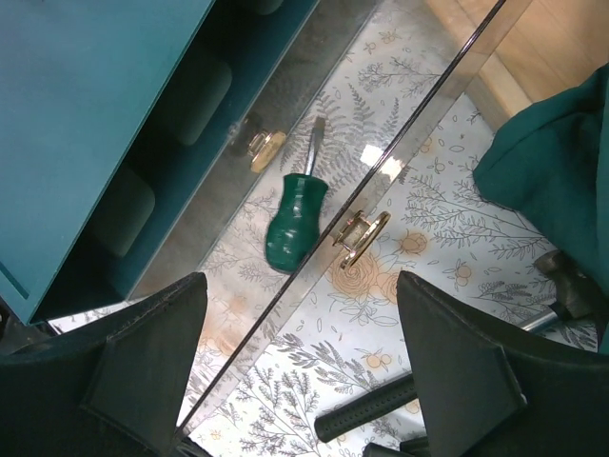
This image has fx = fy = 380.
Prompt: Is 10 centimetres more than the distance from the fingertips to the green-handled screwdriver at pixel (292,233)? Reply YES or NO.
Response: YES

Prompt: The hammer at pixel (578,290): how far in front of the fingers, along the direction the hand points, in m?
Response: 0.053 metres

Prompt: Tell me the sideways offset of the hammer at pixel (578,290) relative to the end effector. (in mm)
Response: right 190 millimetres

